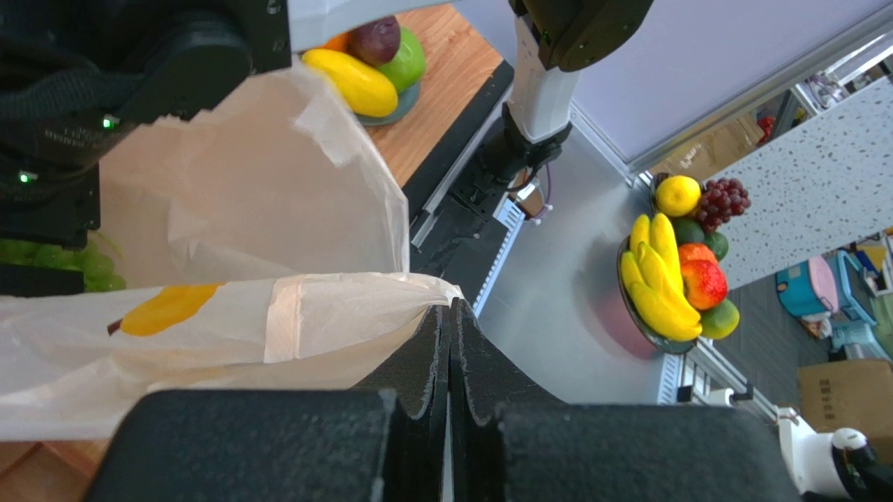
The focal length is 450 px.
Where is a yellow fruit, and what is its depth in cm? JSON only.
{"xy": [677, 196], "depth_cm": 83.6}
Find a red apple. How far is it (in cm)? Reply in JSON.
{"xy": [702, 272], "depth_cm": 69.8}
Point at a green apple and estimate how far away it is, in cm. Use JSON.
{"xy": [404, 70], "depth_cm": 53.8}
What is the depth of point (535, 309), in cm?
61.4
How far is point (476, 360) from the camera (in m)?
0.10
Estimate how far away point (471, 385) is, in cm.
8.1
